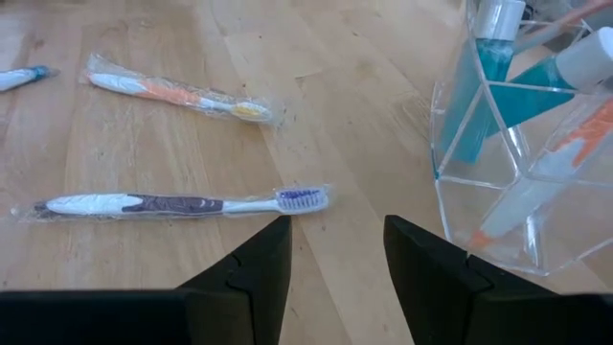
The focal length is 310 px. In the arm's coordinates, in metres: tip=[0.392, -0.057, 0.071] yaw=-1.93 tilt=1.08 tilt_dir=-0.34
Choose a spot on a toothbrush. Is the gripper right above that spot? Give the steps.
Toothbrush: at (294, 201)
Going straight down, the gripper lands at: (332, 297)
Gap right in the picture ≈ -0.021 m
Gap up in the picture ≈ 0.049 m
Picture right, in the arm's axes = (cos(yaw), sin(yaw)) = (cos(-1.93), sin(-1.93)) = (-0.352, -0.936)
Picture up, in the arm's axes = (-sin(yaw), cos(yaw)) = (0.936, -0.352)
Move = gap right × picture right + gap up × picture up = -0.021 × (-0.352, -0.936) + 0.049 × (0.936, -0.352) = (0.053, 0.002) m
New position = tip + move = (0.392, -0.057) + (0.053, 0.002) = (0.445, -0.055) m
Distance to move = √(0.053² + 0.002²) = 0.053 m
Lined up (within 0.02 m)? 0.053 ≥ 0.02, so no
